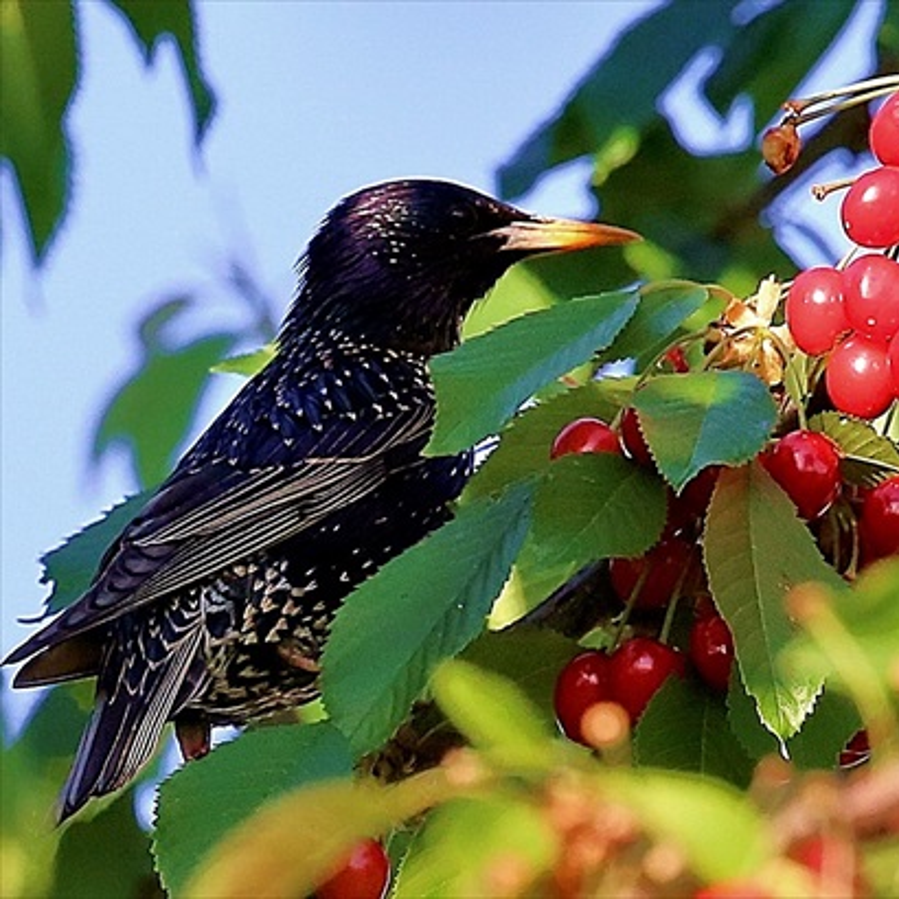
the green leaf located at (x=761, y=588) z-depth - 50.7cm
the point at (x=748, y=615) z-depth - 50.7cm
the point at (x=461, y=599) z-depth - 51.0cm
